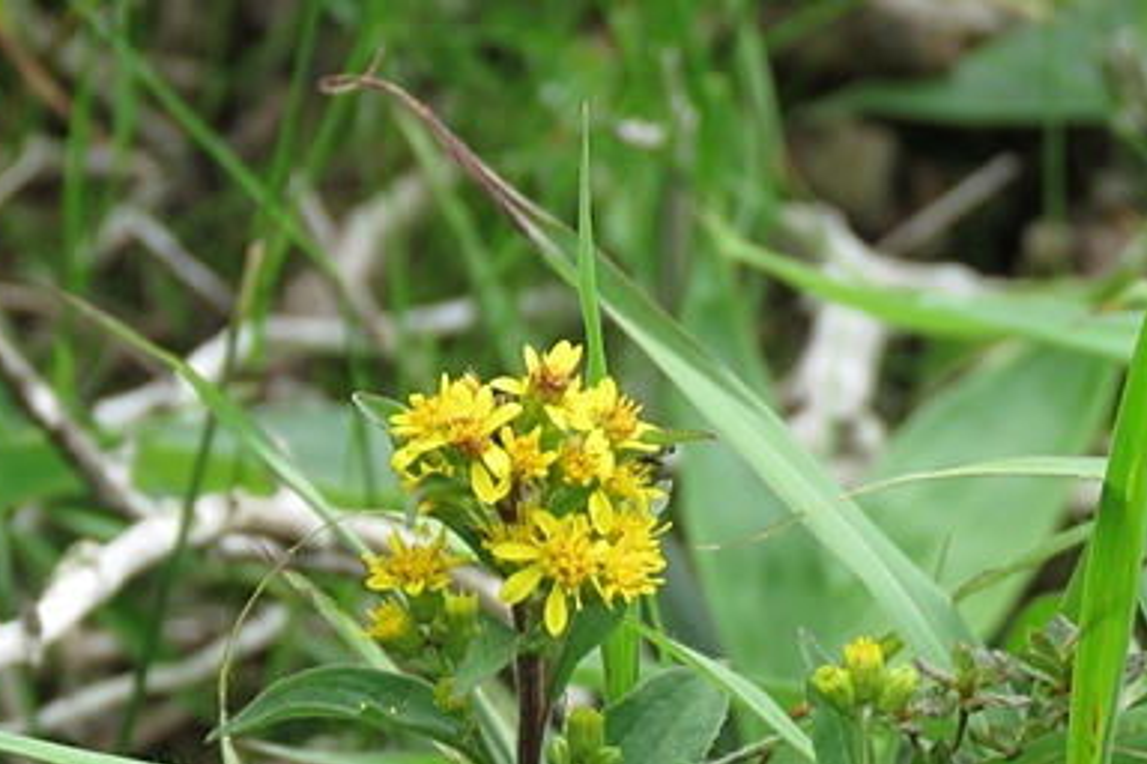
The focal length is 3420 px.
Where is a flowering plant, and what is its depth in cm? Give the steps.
Pixel: (524, 496)
Opposite edges: (368, 577), (655, 431)
Span in the image = √((655 - 368)² + (577 - 431)²) = 322 px
True span ≈ 4.5 cm
Depth = focal length × true span / span in the image = 3420 × 4.5 / 322 = 47.8 cm
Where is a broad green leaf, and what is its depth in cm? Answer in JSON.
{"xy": [1127, 514], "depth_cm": 50.7}
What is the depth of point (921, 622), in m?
0.576
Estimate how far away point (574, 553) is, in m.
0.468
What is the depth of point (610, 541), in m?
0.472
